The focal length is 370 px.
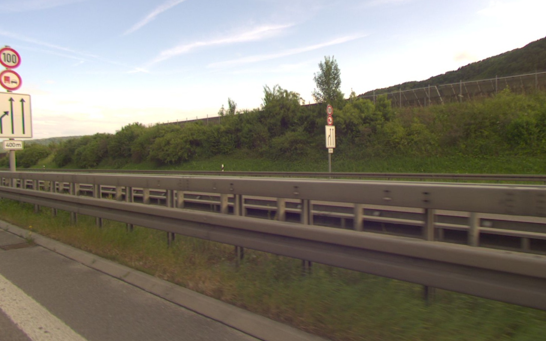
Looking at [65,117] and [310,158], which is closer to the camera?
[65,117]

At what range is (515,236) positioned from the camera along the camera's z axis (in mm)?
3672

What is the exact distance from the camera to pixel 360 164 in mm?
28855

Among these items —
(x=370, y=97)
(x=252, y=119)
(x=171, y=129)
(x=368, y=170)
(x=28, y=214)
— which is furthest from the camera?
(x=171, y=129)

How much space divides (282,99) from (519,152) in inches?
974

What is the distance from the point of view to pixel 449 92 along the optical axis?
105 feet

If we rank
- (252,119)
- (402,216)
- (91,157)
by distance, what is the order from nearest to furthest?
(402,216), (252,119), (91,157)

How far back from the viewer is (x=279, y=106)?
4053 cm

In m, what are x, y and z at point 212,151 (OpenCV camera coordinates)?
(-6.68, -2.03, 41.87)

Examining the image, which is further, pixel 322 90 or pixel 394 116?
pixel 322 90

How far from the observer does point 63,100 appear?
47.5ft

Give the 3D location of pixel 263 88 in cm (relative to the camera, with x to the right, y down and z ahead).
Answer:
(-105, -920, 4315)

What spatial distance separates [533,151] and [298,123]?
19.7m

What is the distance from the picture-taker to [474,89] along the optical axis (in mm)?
30830

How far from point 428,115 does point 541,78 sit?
8646 mm

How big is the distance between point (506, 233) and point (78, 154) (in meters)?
70.1

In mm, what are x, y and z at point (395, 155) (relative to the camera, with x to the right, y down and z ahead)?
(9110, -1061, 27454)

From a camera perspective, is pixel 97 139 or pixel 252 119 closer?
pixel 252 119

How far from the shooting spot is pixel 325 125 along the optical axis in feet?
105

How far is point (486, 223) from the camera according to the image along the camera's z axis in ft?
13.3

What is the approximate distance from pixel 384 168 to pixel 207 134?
80.1ft

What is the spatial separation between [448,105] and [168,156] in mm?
30658

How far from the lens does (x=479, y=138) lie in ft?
79.7
